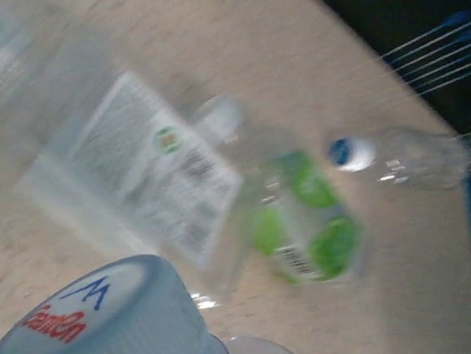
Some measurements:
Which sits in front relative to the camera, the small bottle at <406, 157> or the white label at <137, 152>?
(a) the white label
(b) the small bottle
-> a
